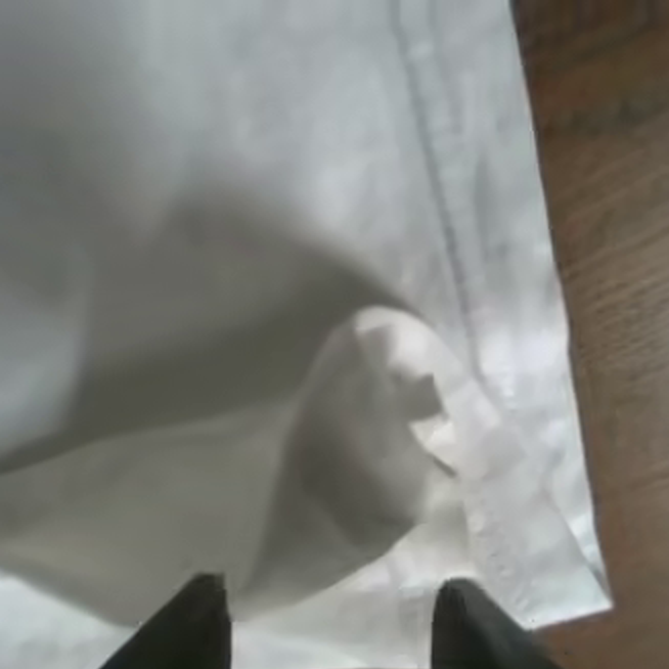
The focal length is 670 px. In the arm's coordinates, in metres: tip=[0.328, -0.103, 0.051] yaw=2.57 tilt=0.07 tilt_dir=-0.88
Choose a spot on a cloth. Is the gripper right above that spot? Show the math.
Cloth: pixel (93, 307)
Spot straight below the gripper: (346, 432)
Offset right in the image ≈ -0.055 m
Offset up in the image ≈ 0.024 m
Image right, in the arm's axes = (cos(yaw), sin(yaw)) = (cos(2.57), sin(2.57)) = (-0.841, 0.541)
Image up, in the arm's axes = (-sin(yaw), cos(yaw)) = (-0.541, -0.841)
Move = offset right * image right + offset up * image up = -0.055 * (-0.841, 0.541) + 0.024 * (-0.541, -0.841) = (0.033, -0.050) m
Goal = tip + move = (0.328, -0.103) + (0.033, -0.050) = (0.361, -0.153) m
Distance to move = sqrt(0.033^2 + (-0.050)^2) = 0.060 m
Lined up (within 0.02 m)? 0.060 >= 0.02, so no
